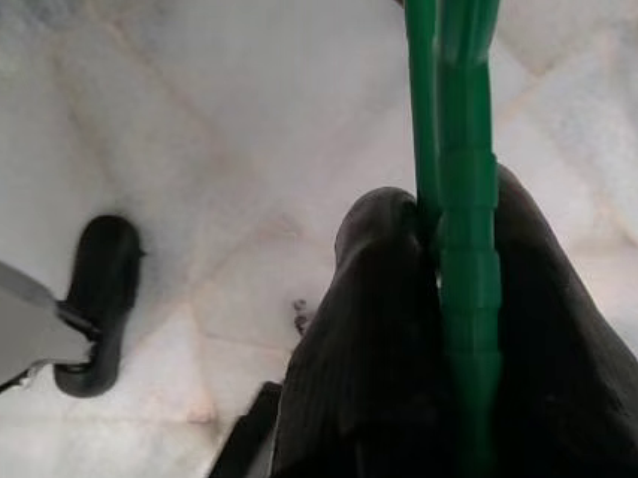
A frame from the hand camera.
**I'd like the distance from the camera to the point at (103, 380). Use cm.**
64.9

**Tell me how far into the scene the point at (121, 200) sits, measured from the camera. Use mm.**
660

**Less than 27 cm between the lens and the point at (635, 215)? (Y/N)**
N

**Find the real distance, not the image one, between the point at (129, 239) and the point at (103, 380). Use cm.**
15.2

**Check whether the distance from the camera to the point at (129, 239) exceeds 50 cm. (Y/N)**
Y

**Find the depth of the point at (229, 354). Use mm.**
653

